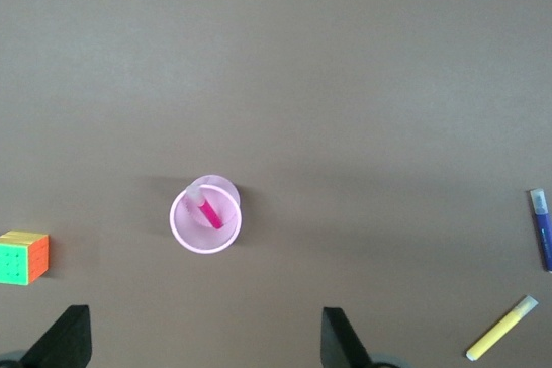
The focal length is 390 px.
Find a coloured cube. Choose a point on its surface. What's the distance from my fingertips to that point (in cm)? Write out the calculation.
Where the fingertips would meet: pixel (206, 331), depth ≈ 16.4 cm
Coloured cube: pixel (18, 255), depth ≈ 55.8 cm
Ahead = object depth − fingertip depth = 55.8 − 16.4 = 39.4 cm
Right of the fingertips ≈ -29.4 cm
Down from the fingertips ≈ 4.1 cm
Straight-line distance = √(ahead² + right² + down²) = √(39.4² + (-29.4)² + 4.1²) = 49.3 cm
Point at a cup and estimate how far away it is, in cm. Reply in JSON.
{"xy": [193, 232], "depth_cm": 55.1}
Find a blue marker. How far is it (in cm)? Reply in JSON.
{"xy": [537, 194], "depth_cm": 55.9}
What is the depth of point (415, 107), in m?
0.552
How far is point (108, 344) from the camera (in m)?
0.639
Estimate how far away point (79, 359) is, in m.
0.140
